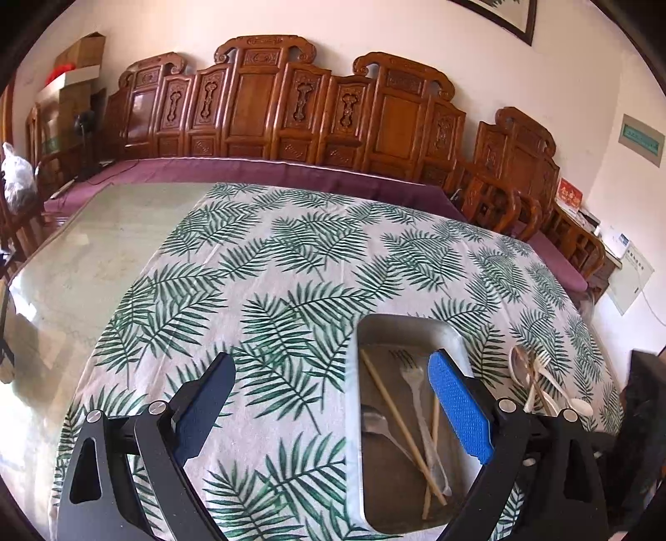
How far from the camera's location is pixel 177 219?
417mm

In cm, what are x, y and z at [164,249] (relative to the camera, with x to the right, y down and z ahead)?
(-27.6, -5.5, 35.1)

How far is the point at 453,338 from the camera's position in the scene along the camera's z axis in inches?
10.18

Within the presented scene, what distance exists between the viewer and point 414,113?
99.2 centimetres

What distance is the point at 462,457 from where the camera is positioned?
0.639 feet

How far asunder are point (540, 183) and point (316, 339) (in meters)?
1.676

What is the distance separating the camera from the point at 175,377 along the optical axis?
0.215 m

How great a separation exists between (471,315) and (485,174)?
2.557 ft

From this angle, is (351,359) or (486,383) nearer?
(351,359)

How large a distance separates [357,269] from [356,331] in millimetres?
167

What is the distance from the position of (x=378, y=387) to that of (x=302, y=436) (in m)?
0.094

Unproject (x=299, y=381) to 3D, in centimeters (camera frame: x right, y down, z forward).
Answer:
(-3.3, 9.9, 24.5)

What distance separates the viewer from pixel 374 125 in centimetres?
102.8

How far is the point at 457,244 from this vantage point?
1.735ft

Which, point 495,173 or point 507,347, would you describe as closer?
point 507,347

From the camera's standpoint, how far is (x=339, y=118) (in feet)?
3.328
